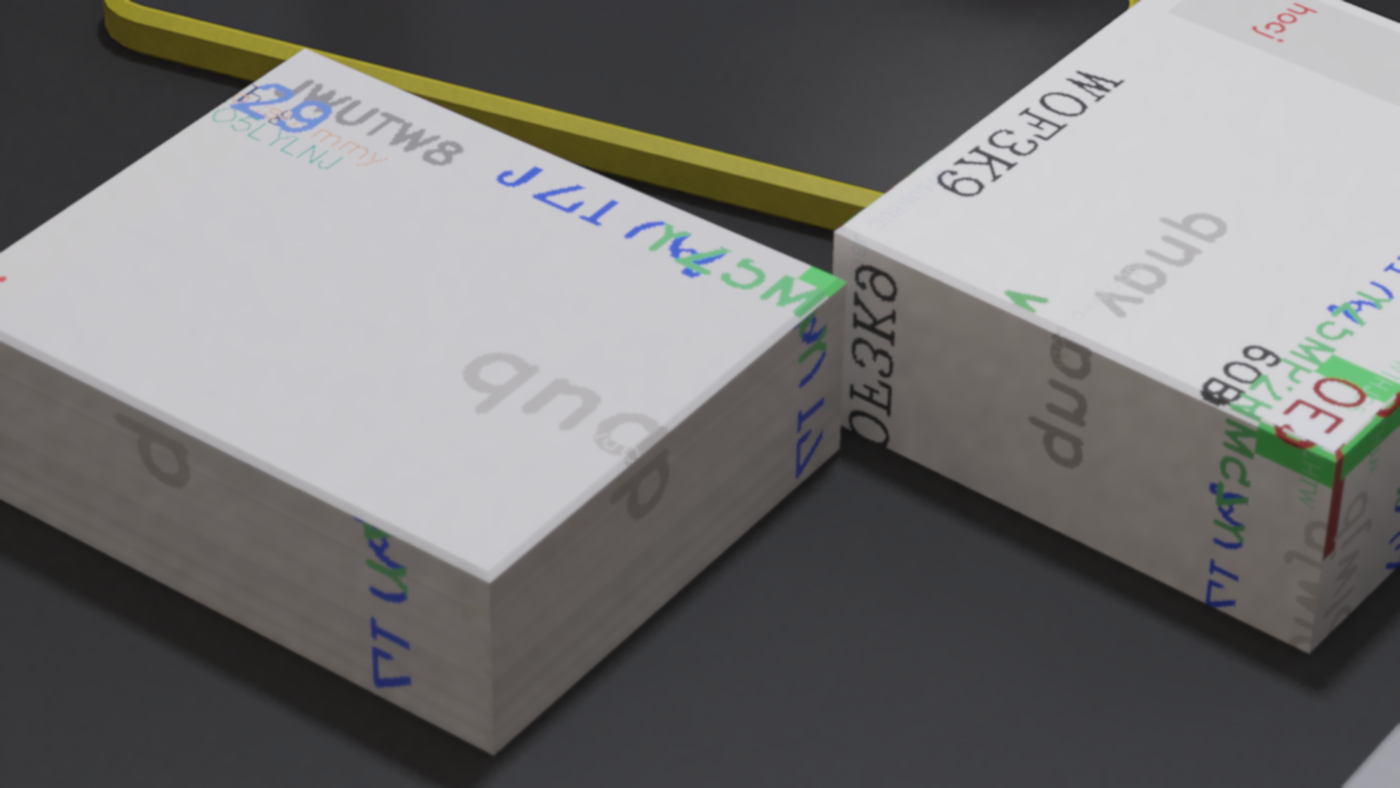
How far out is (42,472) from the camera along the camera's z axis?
0.496 m

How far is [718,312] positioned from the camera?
0.492 meters

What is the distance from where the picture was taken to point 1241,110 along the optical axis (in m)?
0.522

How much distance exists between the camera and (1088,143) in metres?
0.516

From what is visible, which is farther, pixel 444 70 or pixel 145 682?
pixel 444 70

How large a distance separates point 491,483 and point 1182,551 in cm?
8.6

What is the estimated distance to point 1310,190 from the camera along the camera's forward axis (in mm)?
508

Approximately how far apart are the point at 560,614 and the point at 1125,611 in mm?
71

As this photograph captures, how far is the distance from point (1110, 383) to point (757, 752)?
0.062 metres

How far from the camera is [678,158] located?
0.555 m

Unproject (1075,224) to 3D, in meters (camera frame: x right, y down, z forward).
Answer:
(0.047, -0.021, 0.502)

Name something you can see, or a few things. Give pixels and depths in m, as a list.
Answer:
- box (407, 390): 0.479 m

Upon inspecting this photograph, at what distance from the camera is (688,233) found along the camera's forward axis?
50.5 centimetres

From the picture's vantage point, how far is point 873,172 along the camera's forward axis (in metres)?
0.550

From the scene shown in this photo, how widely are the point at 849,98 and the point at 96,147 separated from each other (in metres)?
0.106

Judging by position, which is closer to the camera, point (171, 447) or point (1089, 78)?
point (171, 447)

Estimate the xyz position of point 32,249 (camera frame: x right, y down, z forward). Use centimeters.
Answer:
(-8.3, -1.8, 50.0)

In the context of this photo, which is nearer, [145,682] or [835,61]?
[145,682]
